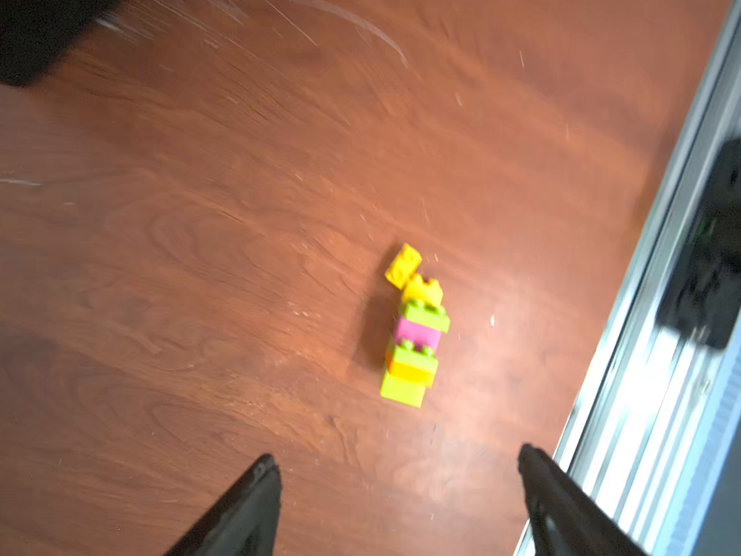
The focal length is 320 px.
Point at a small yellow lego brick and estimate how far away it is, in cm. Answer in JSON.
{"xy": [403, 266], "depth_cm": 28.6}
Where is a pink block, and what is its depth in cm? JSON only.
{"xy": [422, 336], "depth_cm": 25.5}
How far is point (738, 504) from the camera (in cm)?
32.7
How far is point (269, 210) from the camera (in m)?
0.291
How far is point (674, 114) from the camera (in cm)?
33.6
